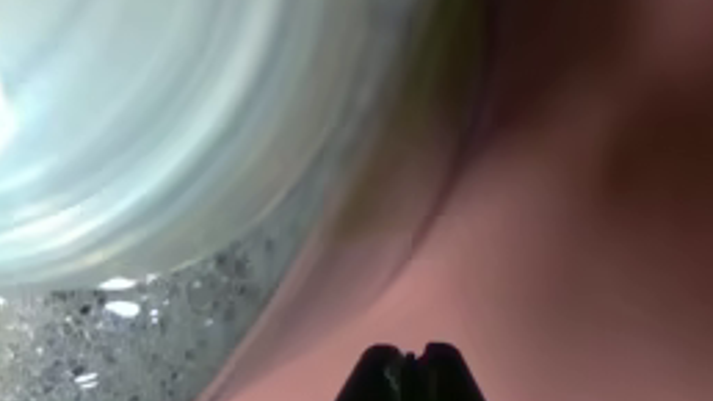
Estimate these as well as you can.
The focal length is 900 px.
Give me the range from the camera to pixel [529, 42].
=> 17.0 centimeters.
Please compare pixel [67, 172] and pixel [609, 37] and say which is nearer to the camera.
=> Pixel [67, 172].
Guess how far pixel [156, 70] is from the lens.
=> 7.1 centimeters.
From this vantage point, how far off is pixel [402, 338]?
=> 17.3 centimeters.
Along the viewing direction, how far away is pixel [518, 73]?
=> 17.0 centimeters.
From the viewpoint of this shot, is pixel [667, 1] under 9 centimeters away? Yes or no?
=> No.
